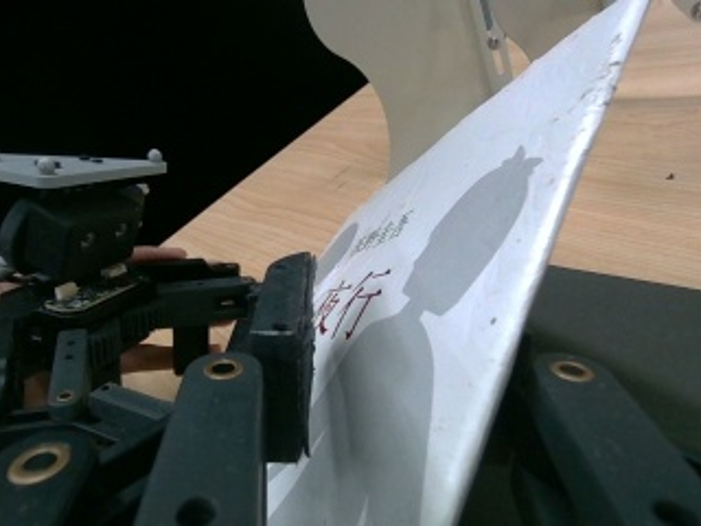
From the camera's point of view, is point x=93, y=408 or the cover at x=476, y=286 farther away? It's point x=93, y=408.
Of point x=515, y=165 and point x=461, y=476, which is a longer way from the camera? point x=515, y=165
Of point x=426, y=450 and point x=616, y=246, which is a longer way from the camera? My answer is point x=616, y=246.
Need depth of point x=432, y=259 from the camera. Looks like 0.101 m.
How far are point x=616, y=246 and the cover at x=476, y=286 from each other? They're about 0.188 m apart.
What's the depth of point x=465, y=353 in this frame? Maybe 0.074 m.
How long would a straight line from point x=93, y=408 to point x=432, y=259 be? Just about 0.110 m.
